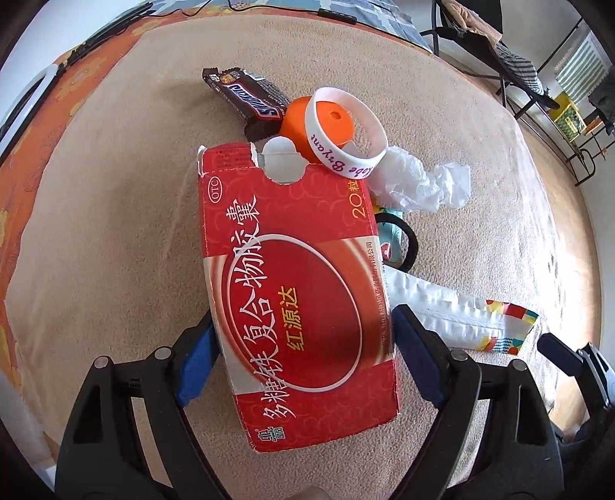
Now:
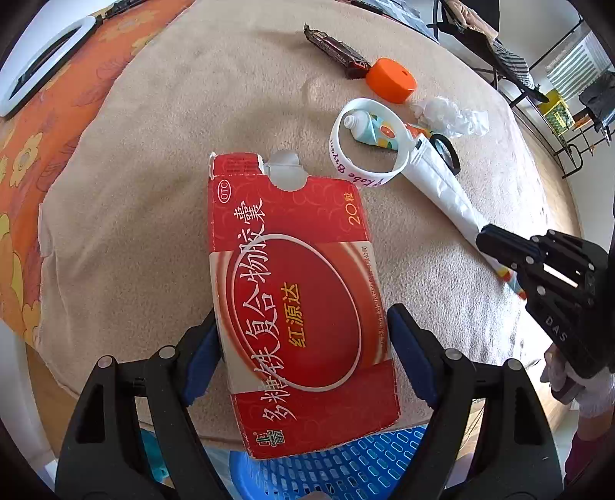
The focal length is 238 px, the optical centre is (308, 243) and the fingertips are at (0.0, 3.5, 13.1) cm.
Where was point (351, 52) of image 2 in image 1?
[270, 94]
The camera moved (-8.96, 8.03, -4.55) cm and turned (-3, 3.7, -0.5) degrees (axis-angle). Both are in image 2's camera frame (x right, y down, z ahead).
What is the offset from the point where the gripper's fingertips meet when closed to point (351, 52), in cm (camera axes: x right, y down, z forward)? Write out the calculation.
Match in image 1: (270, 94)
Lens distortion: too large to triangulate
Estimated depth ≈ 18.0 cm
Right of the camera ≈ 4.4 cm
Down from the camera ≈ -19.4 cm
Offset = (right, down, depth) - fingertips = (4.4, -19.4, 18.0) - (0.0, 3.5, 13.1) = (4.4, -22.9, 4.9) cm
Between the fingers? no
